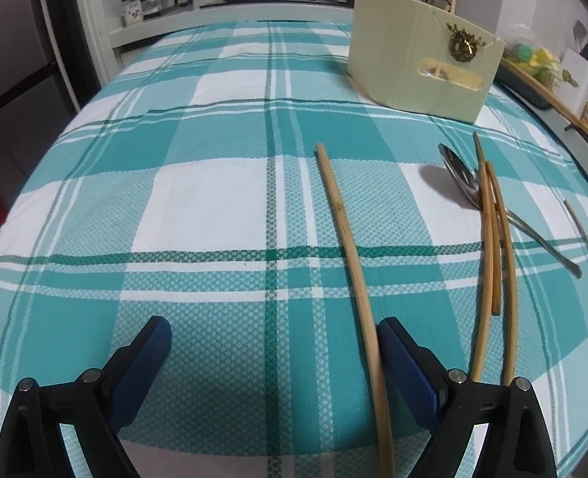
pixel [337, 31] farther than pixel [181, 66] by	17 cm
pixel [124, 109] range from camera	23 cm
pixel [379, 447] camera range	8 cm
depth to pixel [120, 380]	6 cm
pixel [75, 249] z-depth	13 cm
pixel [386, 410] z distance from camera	9 cm
